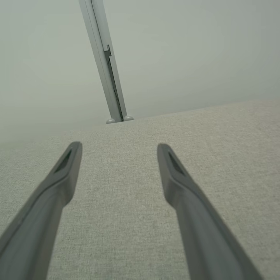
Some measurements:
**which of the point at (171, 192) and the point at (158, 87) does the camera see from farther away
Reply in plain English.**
The point at (158, 87) lies farther out.

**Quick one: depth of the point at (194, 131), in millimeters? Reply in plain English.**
342 millimetres or so.

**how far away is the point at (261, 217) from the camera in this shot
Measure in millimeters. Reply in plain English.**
I'd say 194 millimetres.

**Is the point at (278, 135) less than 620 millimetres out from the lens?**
yes

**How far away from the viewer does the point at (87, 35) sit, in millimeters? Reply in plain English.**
About 584 millimetres.

